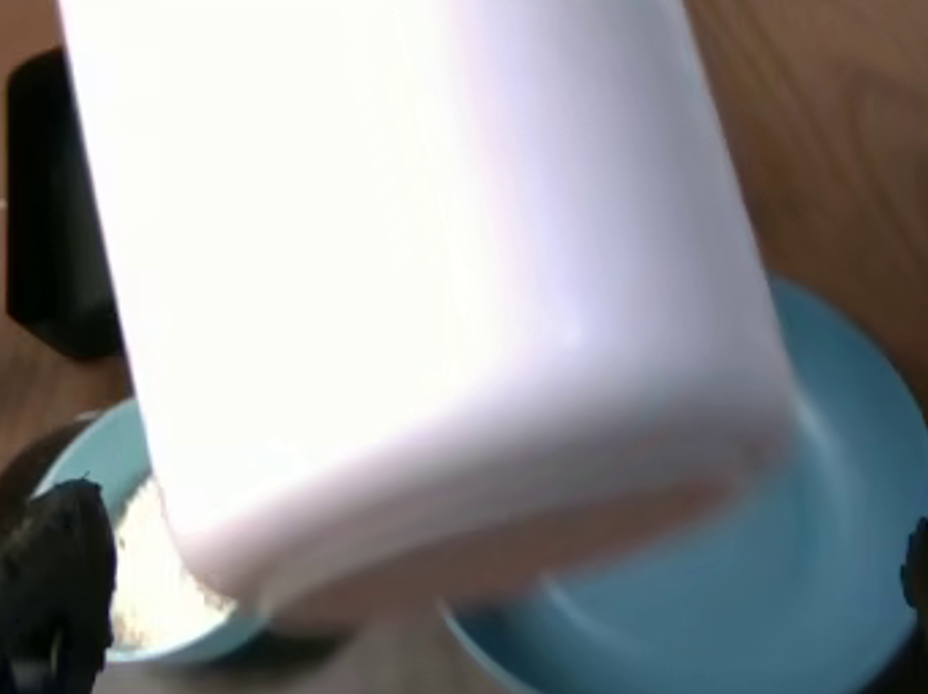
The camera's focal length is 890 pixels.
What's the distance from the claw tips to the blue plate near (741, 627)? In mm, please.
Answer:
About 292 mm straight-line.
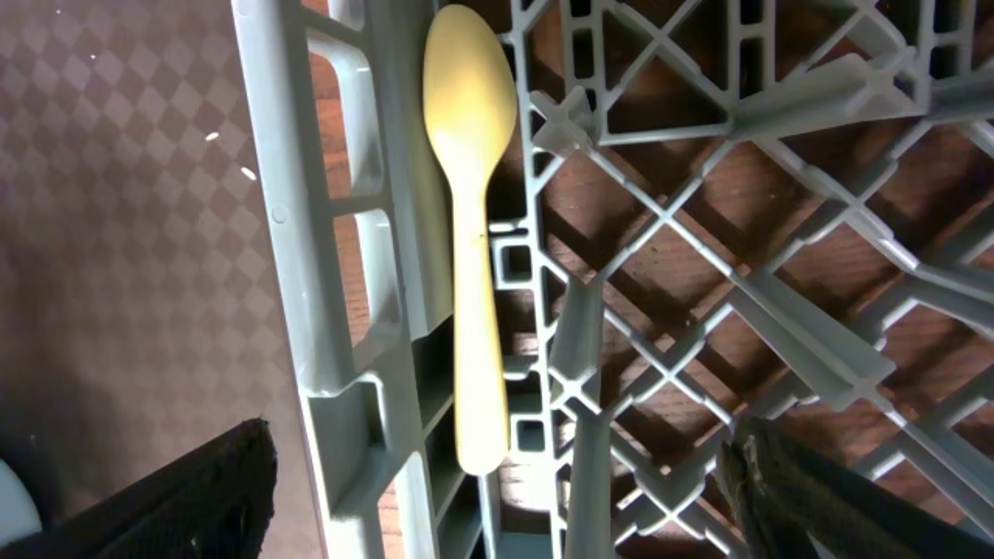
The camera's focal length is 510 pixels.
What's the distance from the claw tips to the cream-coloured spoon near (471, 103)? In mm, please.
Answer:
About 103 mm straight-line.
